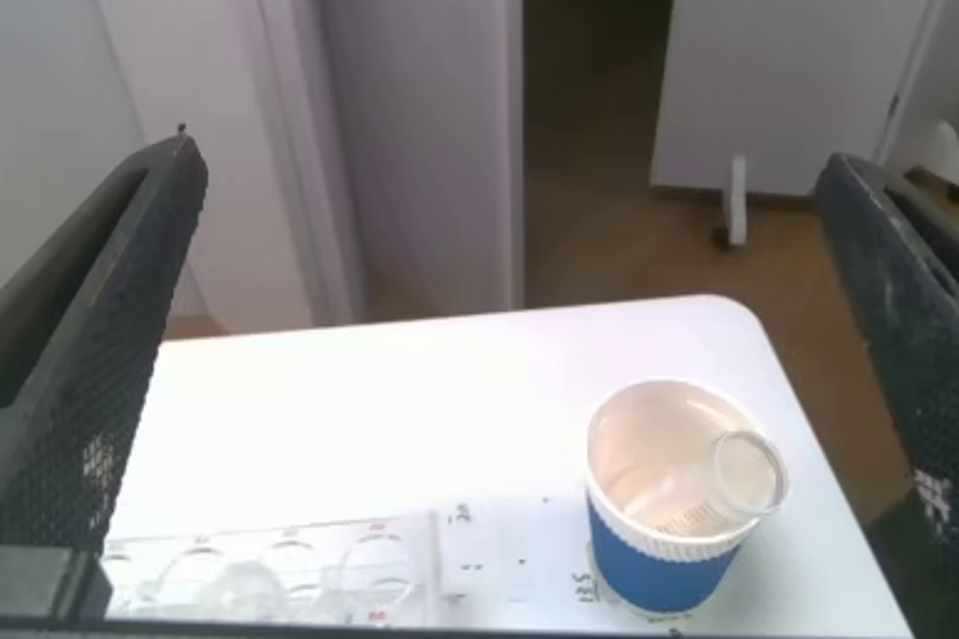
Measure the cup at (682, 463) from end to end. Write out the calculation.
Actual size ≈ 9.5 cm
Opposite edges: (599, 573), (731, 399)
Size in the image = √((731 − 599)² + (573 − 399)²) = 218 px
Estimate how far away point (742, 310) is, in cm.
49.1
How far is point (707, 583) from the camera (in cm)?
33.1
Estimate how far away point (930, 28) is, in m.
1.272
